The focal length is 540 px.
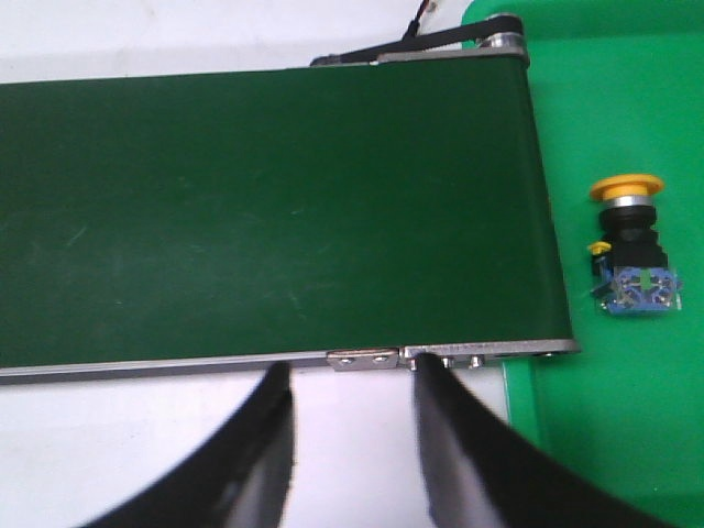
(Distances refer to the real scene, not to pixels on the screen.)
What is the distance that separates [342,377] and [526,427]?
0.328 feet

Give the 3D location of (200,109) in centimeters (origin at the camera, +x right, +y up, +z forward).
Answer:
(-7.6, 7.2, 27.8)

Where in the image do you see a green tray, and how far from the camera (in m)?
[615, 100], 0.353 m

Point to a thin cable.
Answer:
(414, 28)

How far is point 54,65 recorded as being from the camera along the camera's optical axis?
0.370 meters

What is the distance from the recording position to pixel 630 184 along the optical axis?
30.0 cm

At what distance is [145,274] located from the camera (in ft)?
0.830

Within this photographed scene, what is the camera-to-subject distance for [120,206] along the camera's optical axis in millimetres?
263

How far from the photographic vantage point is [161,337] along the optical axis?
0.245 m

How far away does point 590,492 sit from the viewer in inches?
2.64

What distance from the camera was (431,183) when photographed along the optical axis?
0.264m

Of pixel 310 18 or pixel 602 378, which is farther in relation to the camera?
pixel 310 18

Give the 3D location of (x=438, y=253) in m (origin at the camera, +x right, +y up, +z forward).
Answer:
(0.042, -0.001, 0.254)

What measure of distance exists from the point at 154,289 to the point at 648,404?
0.264 meters

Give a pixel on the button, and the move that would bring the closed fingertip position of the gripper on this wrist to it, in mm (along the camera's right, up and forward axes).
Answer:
[630,246], offset (148, 34, 175)

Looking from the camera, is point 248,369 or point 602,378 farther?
point 602,378

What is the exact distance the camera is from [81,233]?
0.259 meters

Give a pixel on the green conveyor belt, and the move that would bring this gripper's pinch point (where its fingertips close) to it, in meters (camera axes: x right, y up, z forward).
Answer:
[264,208], offset (-0.044, 0.053, 0.146)

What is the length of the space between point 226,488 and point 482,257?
201 millimetres

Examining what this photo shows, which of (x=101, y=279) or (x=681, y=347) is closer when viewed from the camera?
(x=101, y=279)

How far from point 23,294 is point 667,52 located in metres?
0.407
